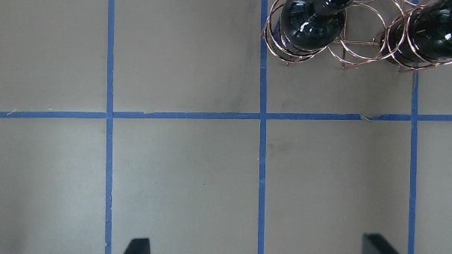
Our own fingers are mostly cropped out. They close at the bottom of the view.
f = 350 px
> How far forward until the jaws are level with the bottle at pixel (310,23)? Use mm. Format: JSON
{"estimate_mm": 216}
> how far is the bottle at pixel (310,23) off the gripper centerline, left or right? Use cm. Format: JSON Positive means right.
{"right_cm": 7.4}
